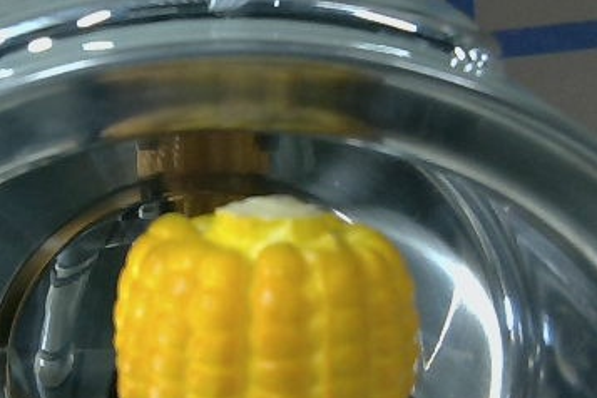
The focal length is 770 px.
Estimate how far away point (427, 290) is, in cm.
22.0
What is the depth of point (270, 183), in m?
0.208
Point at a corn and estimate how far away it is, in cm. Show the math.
Position in the image: (265, 311)
Edges: (117, 362), (415, 362)
Size in pixels = 415 − 117 = 298 px
Actual size ≈ 5.0 cm
Distance = focal length × actual size ÷ size in pixels = 770 × 5.0 ÷ 298 = 12.9 cm
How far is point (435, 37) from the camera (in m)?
0.140
